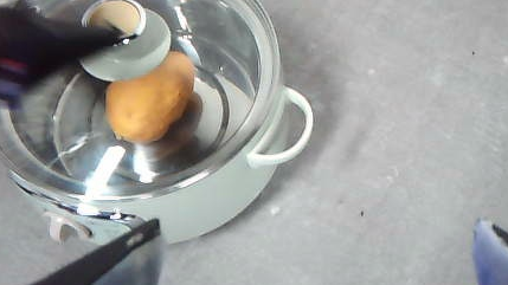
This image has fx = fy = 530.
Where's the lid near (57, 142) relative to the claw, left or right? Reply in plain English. Relative to my fingers, the lid near (57, 142) is on my left.
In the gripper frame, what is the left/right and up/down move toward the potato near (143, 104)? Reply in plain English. To center the potato near (143, 104) on the tool axis, the gripper moves 152 mm to the left and 74 mm down.
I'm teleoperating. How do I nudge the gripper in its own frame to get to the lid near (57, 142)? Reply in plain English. Using the gripper's own axes, the move from the fingertips to the lid near (57, 142) is 241 mm to the left, 117 mm down and 340 mm forward.
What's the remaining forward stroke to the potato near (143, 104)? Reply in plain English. In the pointing direction, the distance still to close between the jaws and the potato near (143, 104) is 323 mm.
